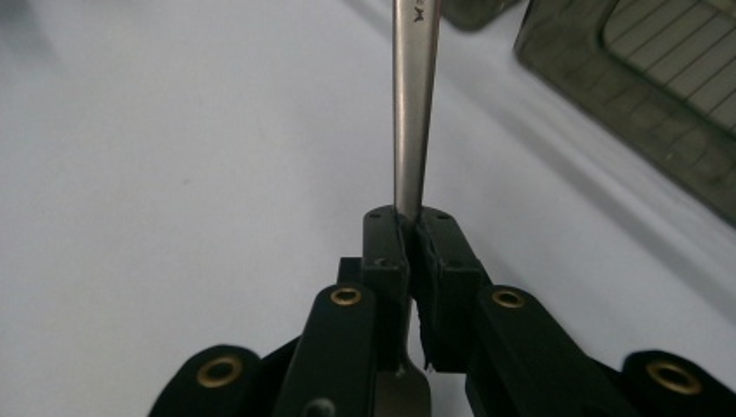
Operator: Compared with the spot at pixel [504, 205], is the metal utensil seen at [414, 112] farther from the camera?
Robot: No
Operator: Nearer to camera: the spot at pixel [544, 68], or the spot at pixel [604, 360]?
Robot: spot at pixel [604, 360]
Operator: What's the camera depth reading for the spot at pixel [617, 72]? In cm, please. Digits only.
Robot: 14
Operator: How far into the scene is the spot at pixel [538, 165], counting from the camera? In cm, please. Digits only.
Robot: 16
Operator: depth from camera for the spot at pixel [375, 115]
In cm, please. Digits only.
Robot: 18
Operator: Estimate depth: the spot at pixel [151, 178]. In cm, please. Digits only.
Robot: 18
